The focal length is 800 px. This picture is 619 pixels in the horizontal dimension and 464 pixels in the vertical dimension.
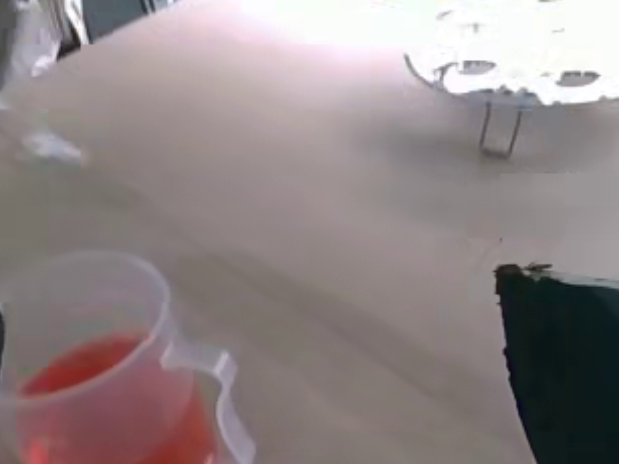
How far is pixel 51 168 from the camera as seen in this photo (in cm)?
68.5

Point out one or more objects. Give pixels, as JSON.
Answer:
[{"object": "round metal rack", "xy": [571, 29]}]

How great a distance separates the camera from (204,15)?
3.036 feet

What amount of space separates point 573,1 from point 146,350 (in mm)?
467

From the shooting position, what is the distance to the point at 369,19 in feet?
2.694

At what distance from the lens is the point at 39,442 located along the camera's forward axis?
0.320m

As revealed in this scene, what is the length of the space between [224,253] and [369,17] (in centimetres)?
38.6

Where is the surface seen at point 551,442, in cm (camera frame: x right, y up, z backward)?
(2.6, -2.3, -9.3)

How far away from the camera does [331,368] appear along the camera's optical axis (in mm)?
431

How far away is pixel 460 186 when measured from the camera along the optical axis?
555 mm

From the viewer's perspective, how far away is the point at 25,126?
76.8cm

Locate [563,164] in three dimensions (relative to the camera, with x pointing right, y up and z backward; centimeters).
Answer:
(16.1, 4.3, -55.6)

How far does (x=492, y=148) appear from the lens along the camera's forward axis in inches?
23.06
